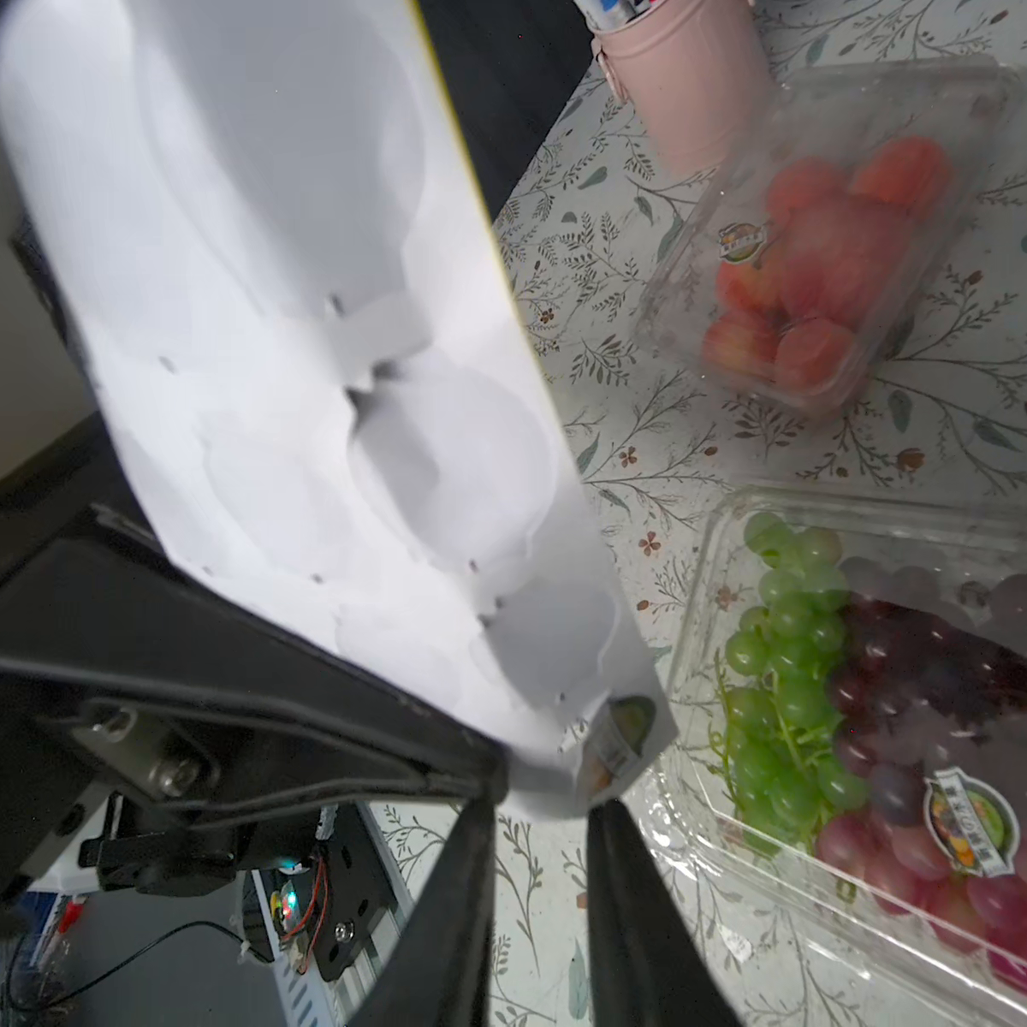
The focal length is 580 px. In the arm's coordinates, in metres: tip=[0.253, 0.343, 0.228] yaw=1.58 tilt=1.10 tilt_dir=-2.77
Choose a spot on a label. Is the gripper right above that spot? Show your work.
Label: at (970, 818)
Spot straight below the gripper: (820, 850)
Gap right in the picture ≈ 0.054 m
Gap up in the picture ≈ 0.006 m
Picture right, in the arm's axes = (cos(yaw), sin(yaw)) = (cos(1.58), sin(1.58)) = (-0.009, 1.000)
Picture up, in the arm's axes = (-sin(yaw), cos(yaw)) = (-1.000, -0.009)
Move = gap right × picture right + gap up × picture up = 0.054 × (-0.009, 1.000) + 0.006 × (-1.000, -0.009) = (-0.006, 0.054) m
New position = tip + move = (0.253, 0.343) + (-0.006, 0.054) = (0.247, 0.397) m
Distance to move = √((-0.006)² + 0.054²) = 0.054 m
Lined up (within 0.02 m)? 0.054 ≥ 0.02, so no
